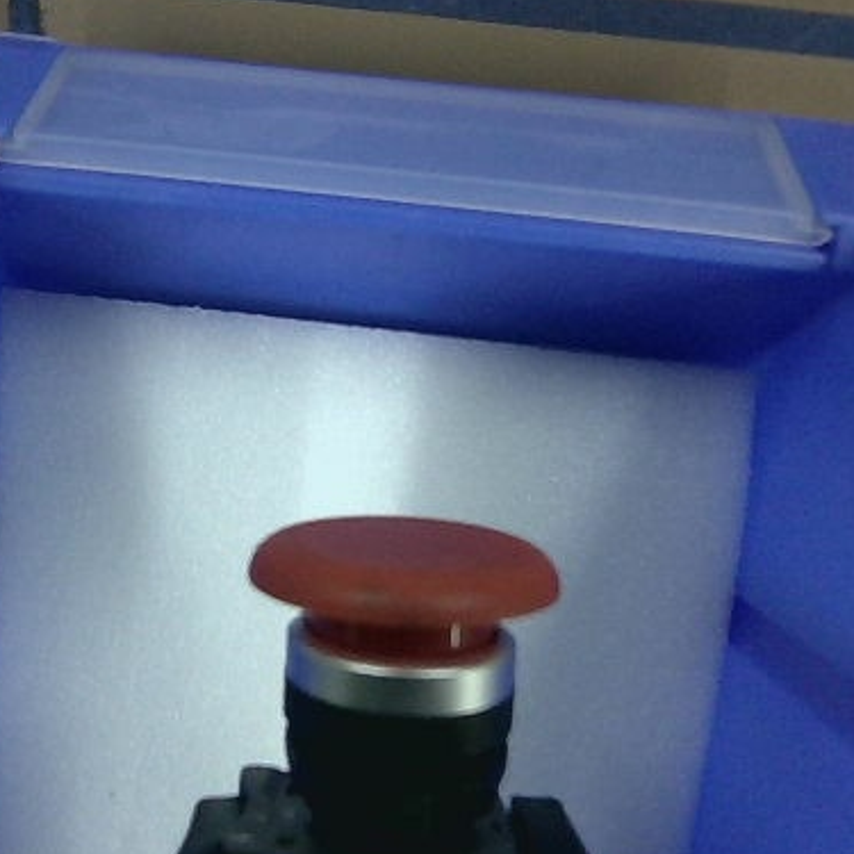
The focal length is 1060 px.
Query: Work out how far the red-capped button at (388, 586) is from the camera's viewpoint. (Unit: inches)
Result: About 5.3 inches
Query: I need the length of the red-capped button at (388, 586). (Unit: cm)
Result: About 4.0 centimetres
